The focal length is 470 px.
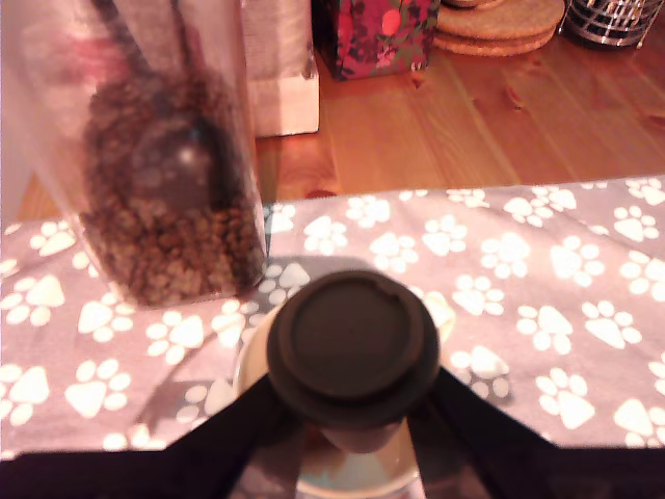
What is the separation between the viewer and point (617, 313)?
28.6cm

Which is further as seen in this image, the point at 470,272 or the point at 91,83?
the point at 470,272

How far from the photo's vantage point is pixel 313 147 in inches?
15.13

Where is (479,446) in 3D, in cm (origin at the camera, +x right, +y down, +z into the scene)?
(2.3, 3.1, 7.6)

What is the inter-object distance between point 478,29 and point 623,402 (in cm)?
36.4

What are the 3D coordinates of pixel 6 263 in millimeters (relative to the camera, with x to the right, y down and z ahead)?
(-207, 6, 297)

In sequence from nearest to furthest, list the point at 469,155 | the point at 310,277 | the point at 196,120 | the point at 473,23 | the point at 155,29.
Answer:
the point at 155,29, the point at 196,120, the point at 310,277, the point at 469,155, the point at 473,23

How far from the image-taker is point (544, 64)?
476mm

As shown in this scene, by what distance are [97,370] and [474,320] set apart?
8.44 inches

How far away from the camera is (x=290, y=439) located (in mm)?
101

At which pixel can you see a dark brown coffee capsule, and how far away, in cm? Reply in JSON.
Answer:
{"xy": [353, 337], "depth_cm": 8.9}

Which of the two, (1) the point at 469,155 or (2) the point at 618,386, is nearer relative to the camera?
(2) the point at 618,386

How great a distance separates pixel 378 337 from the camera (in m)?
0.09

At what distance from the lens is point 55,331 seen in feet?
0.88

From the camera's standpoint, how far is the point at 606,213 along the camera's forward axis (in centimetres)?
34.1

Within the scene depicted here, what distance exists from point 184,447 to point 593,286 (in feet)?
0.95

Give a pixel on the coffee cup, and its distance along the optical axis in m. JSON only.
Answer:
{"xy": [255, 359], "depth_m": 0.189}

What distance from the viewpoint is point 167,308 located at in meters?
0.28

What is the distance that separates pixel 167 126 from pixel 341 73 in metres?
0.28
